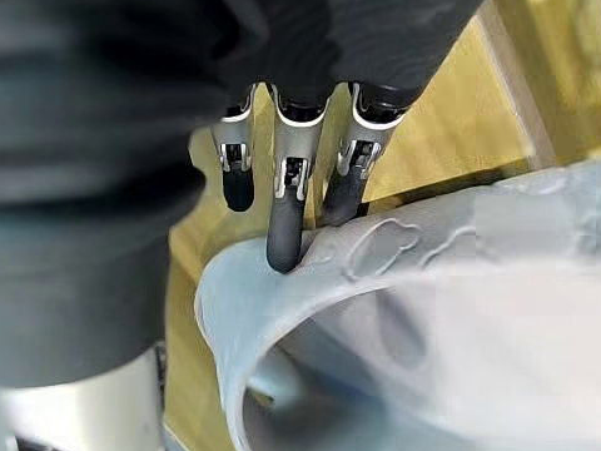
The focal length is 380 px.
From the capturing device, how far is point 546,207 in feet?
0.395

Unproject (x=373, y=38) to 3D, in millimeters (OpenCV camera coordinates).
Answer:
(12, -32, 67)

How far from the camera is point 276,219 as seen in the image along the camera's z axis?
0.134m

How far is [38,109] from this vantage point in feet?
0.120

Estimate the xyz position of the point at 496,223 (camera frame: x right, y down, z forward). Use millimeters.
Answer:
(59, 0, 122)

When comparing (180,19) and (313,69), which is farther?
(313,69)

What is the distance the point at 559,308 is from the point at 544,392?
0.035m

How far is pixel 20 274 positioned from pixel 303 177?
0.295 feet

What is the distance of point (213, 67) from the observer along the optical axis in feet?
0.176

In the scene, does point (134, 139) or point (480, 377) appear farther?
point (480, 377)

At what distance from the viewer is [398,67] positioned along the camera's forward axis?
7.6 centimetres

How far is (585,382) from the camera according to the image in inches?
5.45

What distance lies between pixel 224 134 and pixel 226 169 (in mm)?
15

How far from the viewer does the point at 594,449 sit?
5.54 inches

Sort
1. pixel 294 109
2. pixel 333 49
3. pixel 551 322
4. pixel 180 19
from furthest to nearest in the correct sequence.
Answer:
pixel 551 322, pixel 294 109, pixel 333 49, pixel 180 19

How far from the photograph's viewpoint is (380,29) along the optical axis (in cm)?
6.5

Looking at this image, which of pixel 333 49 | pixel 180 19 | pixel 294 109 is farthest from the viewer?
pixel 294 109

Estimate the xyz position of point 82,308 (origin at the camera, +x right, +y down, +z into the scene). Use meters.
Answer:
(-0.029, 0.011, 0.048)

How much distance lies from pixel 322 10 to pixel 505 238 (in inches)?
3.64

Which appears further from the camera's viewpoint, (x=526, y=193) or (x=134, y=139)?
(x=526, y=193)

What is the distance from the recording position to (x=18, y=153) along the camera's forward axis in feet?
0.123

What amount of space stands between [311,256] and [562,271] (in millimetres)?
75
